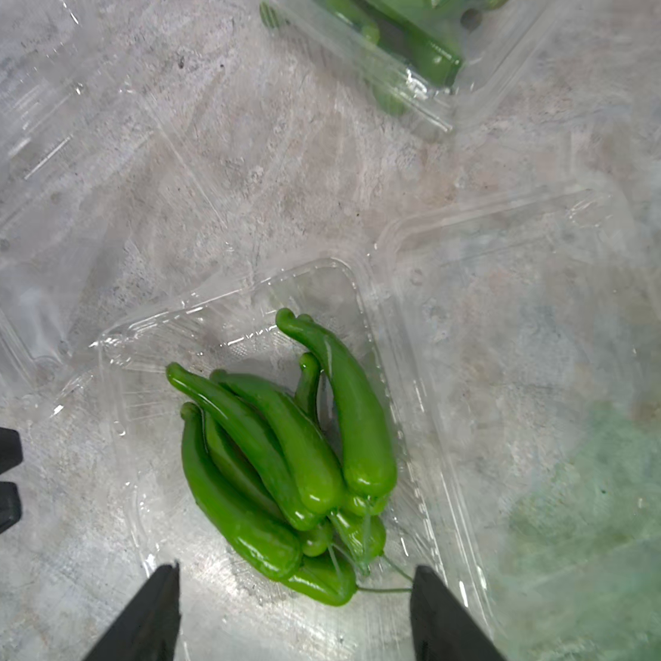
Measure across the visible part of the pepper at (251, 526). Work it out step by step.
Real span ≈ 8.4 cm
Edges: (182, 436), (290, 576)
Apparent span = √((290 - 182)² + (576 - 436)²) = 177 px
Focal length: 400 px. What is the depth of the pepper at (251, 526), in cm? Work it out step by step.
Distance from the camera = focal length × real span / apparent span = 400 × 8.4 / 177 = 19.0 cm
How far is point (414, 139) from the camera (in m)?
0.228
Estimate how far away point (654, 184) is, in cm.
20.8
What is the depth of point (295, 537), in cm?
18.8
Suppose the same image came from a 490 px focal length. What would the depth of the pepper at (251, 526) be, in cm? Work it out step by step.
Distance from the camera = focal length × real span / apparent span = 490 × 8.4 / 177 = 23.3 cm
